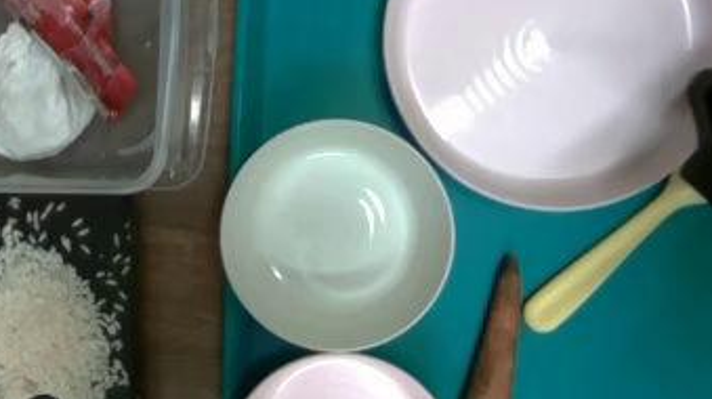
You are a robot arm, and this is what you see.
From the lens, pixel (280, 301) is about 37.7cm away.
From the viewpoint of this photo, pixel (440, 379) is 40.7cm away.
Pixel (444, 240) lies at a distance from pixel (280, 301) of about 9.5cm.
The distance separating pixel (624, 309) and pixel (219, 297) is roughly 23.2cm.
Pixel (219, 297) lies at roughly 40.0cm from the camera.
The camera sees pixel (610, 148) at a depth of 40.1cm.
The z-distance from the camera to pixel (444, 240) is 37.7cm.
